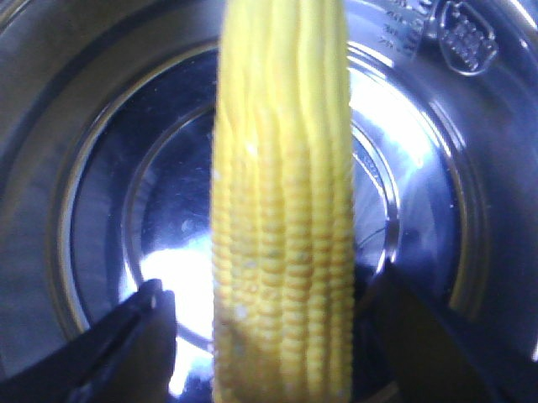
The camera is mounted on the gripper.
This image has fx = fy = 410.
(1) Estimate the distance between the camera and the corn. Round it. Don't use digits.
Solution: Eleven centimetres
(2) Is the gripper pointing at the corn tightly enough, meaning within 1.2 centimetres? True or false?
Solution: False
